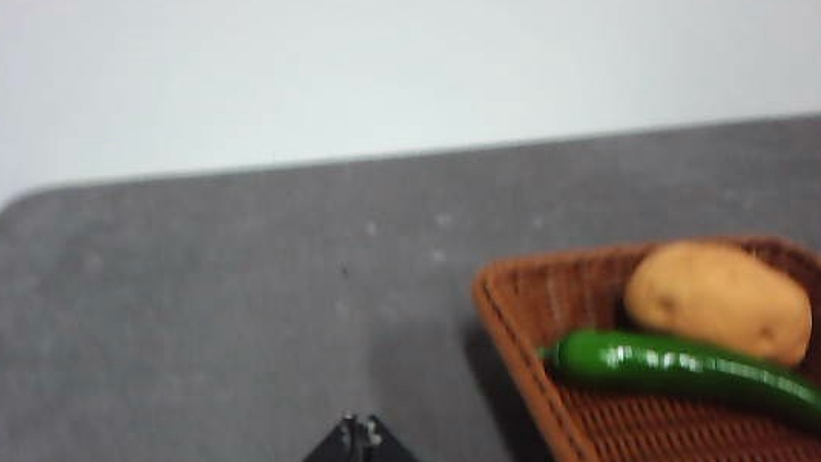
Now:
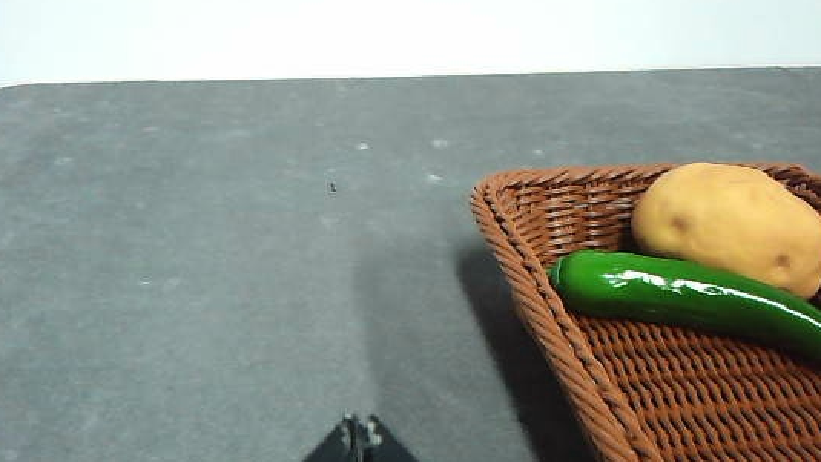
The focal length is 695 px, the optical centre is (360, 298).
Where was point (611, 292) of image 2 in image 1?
[605, 370]
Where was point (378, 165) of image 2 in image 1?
[386, 246]
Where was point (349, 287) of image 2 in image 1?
[364, 373]
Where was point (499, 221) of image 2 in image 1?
[497, 311]
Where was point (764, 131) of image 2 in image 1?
[755, 187]
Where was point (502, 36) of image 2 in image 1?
[497, 110]
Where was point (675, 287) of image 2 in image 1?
[667, 363]
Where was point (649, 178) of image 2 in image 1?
[638, 259]
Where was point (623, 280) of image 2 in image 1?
[615, 359]
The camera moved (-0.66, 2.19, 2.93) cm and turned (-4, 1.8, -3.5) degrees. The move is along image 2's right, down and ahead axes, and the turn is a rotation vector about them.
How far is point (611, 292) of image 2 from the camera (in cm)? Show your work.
In image 1: (605, 370)
Lens distortion: small
With the camera's turn undone = (605, 370) rotated by (4, -1.8, 3.5) degrees = (576, 335)
Disparity in y = 335 − 292 = 43 px
Pixels from centre = 335 − 298 = 37 px
Depth = (focal length × move down − pixels from centre × move ahead) / disparity = (695 × 2.19 − 37 × 2.93) / 43 = (1522.05 − 108.41) / 43 = 1413.64 / 43 = 32.9 cm
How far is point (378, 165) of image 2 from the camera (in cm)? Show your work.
In image 1: (386, 246)
Lens distortion: small
With the camera's turn undone = (386, 246) rotated by (4, -1.8, 3.5) degrees = (369, 198)
Disparity in y = 198 − 165 = 33 px
Pixels from centre = 198 − 298 = -100 px
Depth = (focal length × move down − pixels from centre × move ahead) / disparity = (695 × 2.19 − (-100) × 2.93) / 33 = (1522.05 − (-293)) / 33 = 1815.05 / 33 = 55.0 cm
